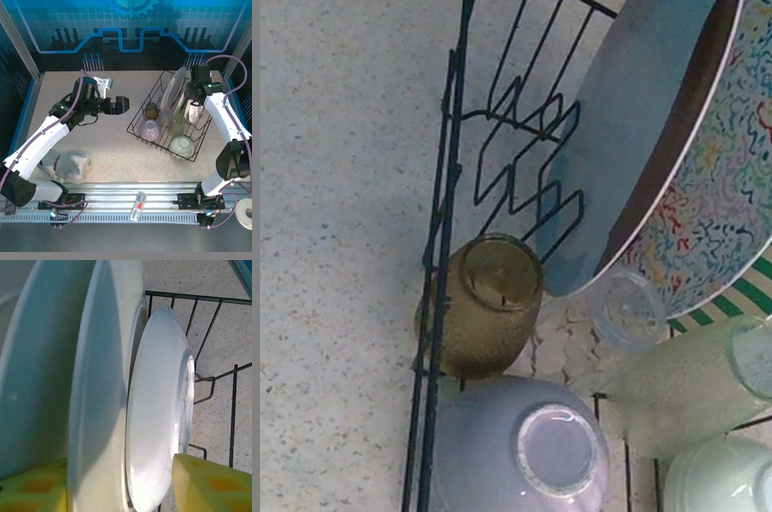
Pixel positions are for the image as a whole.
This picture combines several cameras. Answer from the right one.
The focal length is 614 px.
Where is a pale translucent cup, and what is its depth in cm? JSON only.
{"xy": [694, 387], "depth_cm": 39.3}
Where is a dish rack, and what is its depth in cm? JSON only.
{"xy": [425, 441], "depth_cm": 27.0}
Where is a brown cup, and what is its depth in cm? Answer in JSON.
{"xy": [482, 304], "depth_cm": 33.2}
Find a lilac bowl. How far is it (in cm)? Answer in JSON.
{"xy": [513, 470], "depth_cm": 32.4}
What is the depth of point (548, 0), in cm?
62.5
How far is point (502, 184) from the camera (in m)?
0.498
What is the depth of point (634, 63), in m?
0.396
